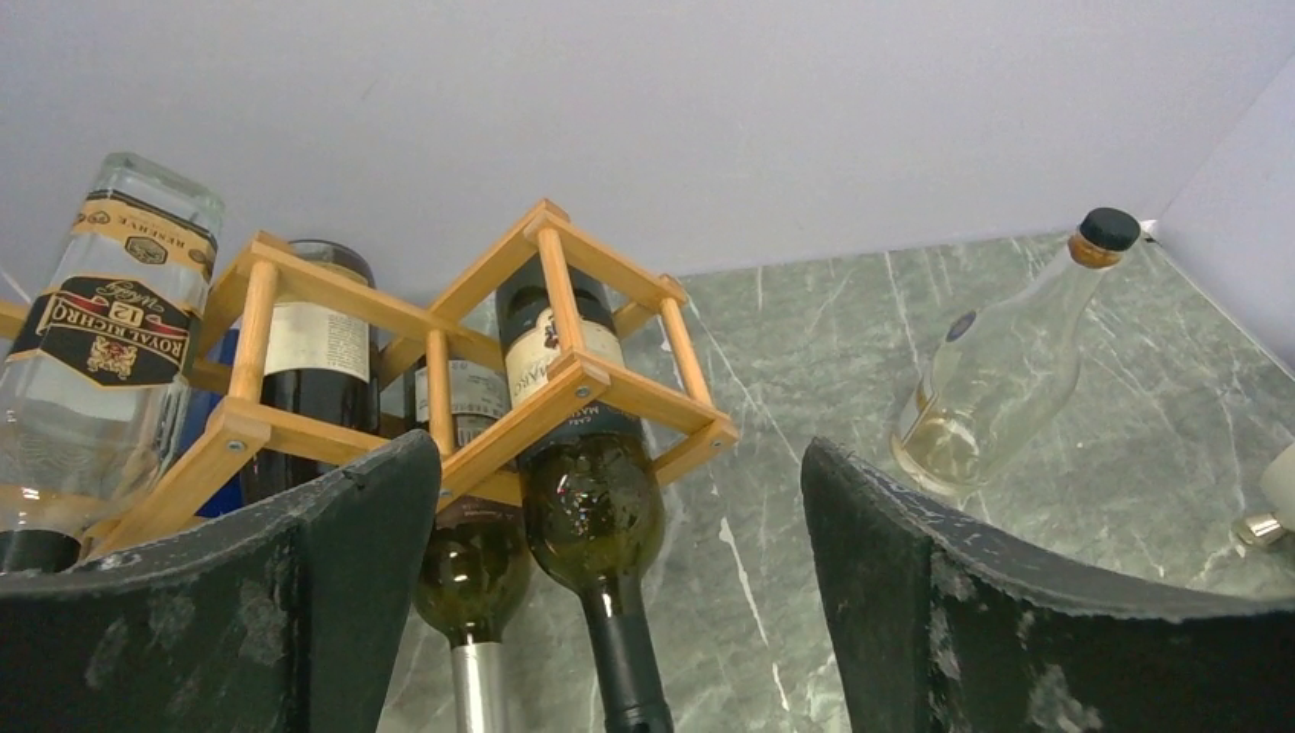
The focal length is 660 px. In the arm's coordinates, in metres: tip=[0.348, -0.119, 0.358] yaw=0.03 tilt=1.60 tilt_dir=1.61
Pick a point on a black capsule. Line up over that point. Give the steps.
Black capsule: pixel (623, 657)
Where the gripper would land: (607, 689)
Error right in the image: about 0.006 m
Error up in the image: about 0.014 m
Image right, in the arm's axes = (cos(yaw), sin(yaw)) = (cos(0.03), sin(0.03)) = (1.000, 0.030)
Image up, in the arm's axes = (-sin(yaw), cos(yaw)) = (-0.030, 1.000)
Move = error right * image right + error up * image up = 0.006 * (1.000, 0.030) + 0.014 * (-0.030, 1.000) = (0.006, 0.014) m
Target = tip + move = (0.348, -0.119) + (0.006, 0.014) = (0.354, -0.105) m
Distance to move = sqrt(0.006^2 + 0.014^2) = 0.015 m
Lined up before the move (within 0.02 m)? 0.015 < 0.02, so yes
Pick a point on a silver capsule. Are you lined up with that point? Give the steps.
Silver capsule: pixel (480, 686)
Where the gripper would land: (607, 689)
Error right in the image: about -0.068 m
Error up in the image: about 0.018 m
Image right, in the arm's axes = (cos(yaw), sin(yaw)) = (cos(0.03), sin(0.03)) = (1.000, 0.030)
Image up, in the arm's axes = (-sin(yaw), cos(yaw)) = (-0.030, 1.000)
Move = error right * image right + error up * image up = -0.068 * (1.000, 0.030) + 0.018 * (-0.030, 1.000) = (-0.069, 0.016) m
Target = tip + move = (0.348, -0.119) + (-0.069, 0.016) = (0.279, -0.103) m
Distance to move = sqrt((-0.069)^2 + 0.016^2) = 0.071 m
Lined up (within 0.02 m)? 0.071 >= 0.02, so no
